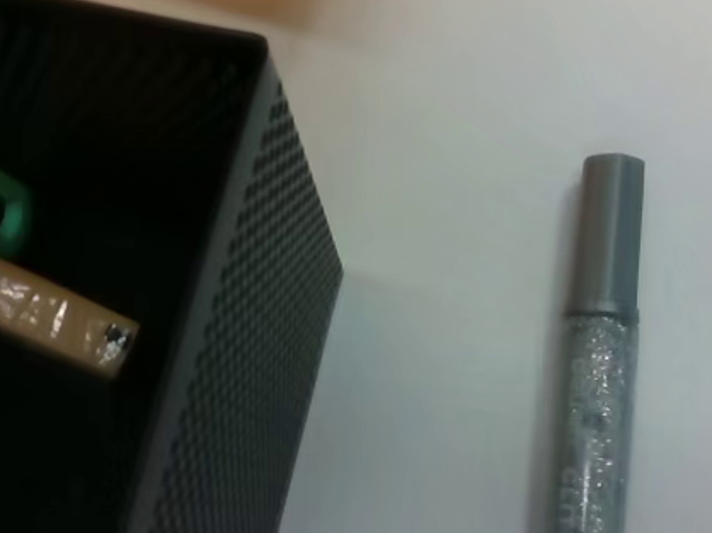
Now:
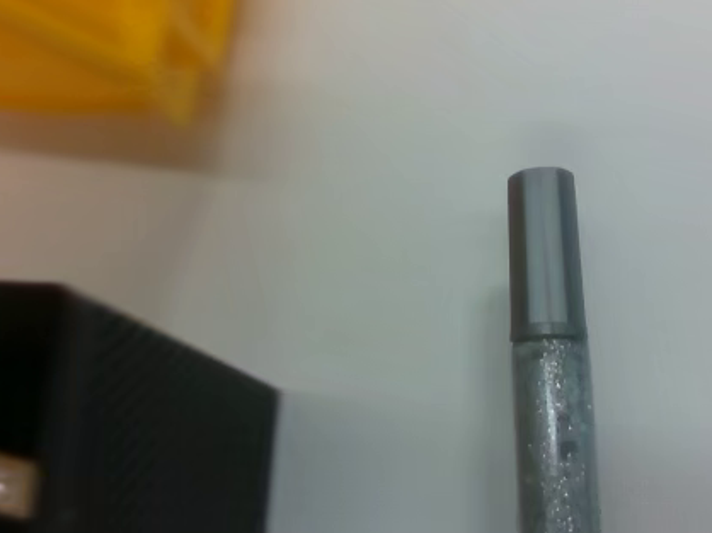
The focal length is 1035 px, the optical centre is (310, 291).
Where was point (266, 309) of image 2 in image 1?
[344, 183]
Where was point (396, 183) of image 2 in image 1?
[504, 74]
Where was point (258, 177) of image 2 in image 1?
[356, 43]
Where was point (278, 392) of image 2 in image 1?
[344, 272]
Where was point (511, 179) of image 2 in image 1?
moved
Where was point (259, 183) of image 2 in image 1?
[357, 49]
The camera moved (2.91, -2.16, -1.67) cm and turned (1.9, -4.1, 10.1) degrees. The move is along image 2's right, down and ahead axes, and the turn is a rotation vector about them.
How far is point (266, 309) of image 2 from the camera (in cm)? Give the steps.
In image 1: (344, 183)
Lens distortion: small
Corrected for the turn = (344, 183) rotated by (-1.9, 4.1, -10.1) degrees = (401, 206)
Parallax in x = 401 - 266 = 135 px
Pixels from centre = 401 - 310 = 91 px
Depth = (focal length * move right - pixels from centre * move ahead) / parallax = (1035 * 2.91 - 91 * (-1.67)) / 135 = (3011.85 - (-151.97)) / 135 = 3163.82 / 135 = 23.4 cm
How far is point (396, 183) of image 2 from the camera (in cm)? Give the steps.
In image 1: (504, 74)
Lens distortion: small
Corrected for the turn = (504, 74) rotated by (-1.9, 4.1, -10.1) degrees = (541, 69)
Parallax in x = 541 - 396 = 145 px
Pixels from centre = 541 - 310 = 231 px
Depth = (focal length * move right - pixels from centre * move ahead) / parallax = (1035 * 2.91 - 231 * (-1.67)) / 145 = (3011.85 - (-385.77)) / 145 = 3397.62 / 145 = 23.4 cm
